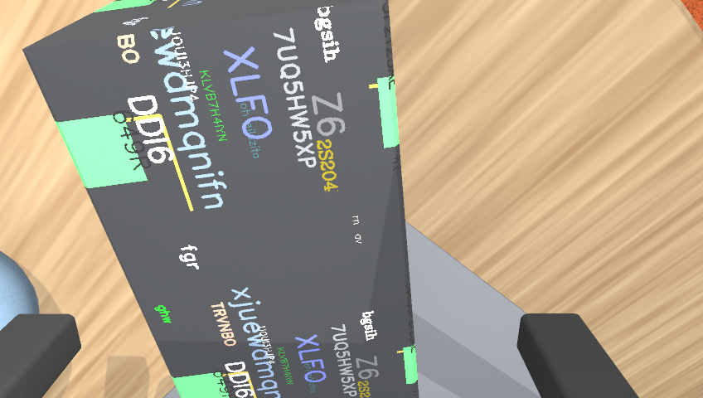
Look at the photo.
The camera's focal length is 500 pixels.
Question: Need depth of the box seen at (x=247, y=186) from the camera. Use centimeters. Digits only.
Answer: 7.6

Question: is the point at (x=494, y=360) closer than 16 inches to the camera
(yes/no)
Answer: Yes

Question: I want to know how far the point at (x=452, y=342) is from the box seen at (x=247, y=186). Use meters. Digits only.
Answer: 0.111

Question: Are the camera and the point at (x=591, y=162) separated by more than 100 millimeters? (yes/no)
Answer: Yes

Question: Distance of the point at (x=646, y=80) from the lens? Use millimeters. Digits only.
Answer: 121

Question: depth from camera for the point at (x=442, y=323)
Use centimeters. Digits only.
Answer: 15.8

